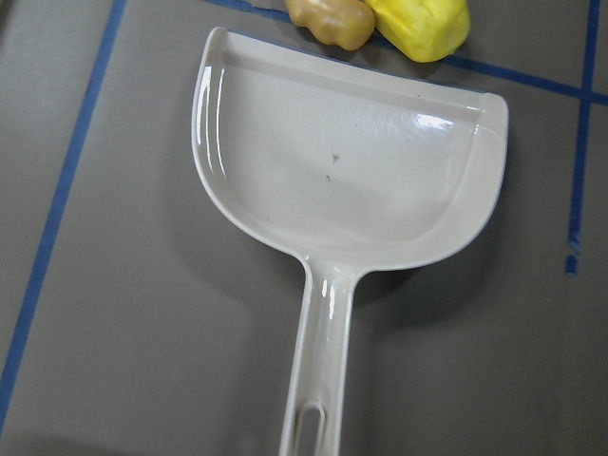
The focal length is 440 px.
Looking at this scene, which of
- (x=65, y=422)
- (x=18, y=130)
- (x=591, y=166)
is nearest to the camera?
(x=65, y=422)

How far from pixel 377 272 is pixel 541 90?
20.9 cm

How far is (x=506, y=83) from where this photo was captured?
0.367 m

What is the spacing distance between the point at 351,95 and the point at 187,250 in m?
0.174

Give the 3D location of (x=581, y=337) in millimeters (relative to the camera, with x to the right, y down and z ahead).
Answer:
(216, 84, 344)

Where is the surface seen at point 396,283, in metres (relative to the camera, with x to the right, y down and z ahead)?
(0.070, 0.040, 0.334)

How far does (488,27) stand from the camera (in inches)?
14.66

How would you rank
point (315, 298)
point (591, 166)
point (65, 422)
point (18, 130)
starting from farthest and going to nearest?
point (591, 166) → point (18, 130) → point (65, 422) → point (315, 298)

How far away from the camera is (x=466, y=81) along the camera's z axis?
1.193ft

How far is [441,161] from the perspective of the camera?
349 mm

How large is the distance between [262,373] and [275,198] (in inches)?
5.04

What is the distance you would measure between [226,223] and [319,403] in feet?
0.477

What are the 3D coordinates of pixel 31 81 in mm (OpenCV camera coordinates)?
(-203, -111, 327)

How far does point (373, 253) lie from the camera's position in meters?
0.319

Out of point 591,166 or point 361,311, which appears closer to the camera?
point 361,311

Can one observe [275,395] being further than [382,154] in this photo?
No

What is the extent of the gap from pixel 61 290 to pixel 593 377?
40.2 cm

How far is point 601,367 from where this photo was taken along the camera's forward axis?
34.2 centimetres

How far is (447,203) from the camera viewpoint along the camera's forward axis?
1.129 ft

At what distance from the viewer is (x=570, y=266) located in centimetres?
35.1

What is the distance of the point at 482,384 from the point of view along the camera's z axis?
1.084 ft

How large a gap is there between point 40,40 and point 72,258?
169 millimetres

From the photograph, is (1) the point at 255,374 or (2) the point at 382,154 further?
(2) the point at 382,154
